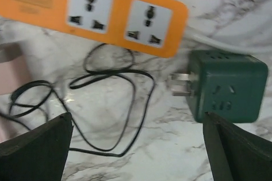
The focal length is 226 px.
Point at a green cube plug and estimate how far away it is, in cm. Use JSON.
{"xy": [226, 87], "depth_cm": 18.5}
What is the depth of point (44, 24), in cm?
18.9
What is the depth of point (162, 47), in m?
0.199
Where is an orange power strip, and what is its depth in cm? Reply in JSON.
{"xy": [89, 4], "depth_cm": 18.4}
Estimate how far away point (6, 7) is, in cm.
18.3
